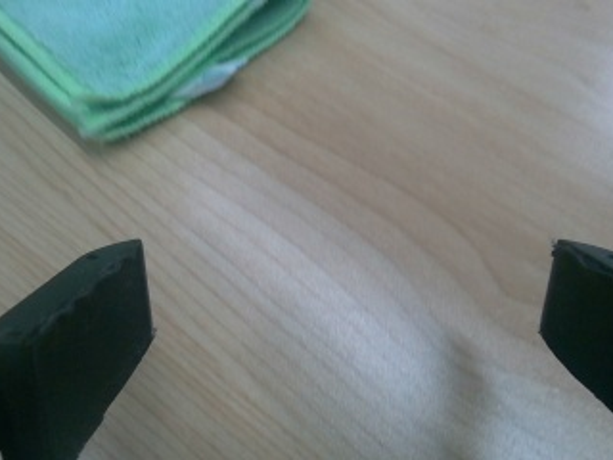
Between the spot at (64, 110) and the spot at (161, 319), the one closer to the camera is the spot at (161, 319).
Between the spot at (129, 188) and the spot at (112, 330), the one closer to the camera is the spot at (112, 330).
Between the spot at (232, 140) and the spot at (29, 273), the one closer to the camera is the spot at (29, 273).
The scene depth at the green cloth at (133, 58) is 0.172 meters.
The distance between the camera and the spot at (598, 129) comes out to 0.164 meters.
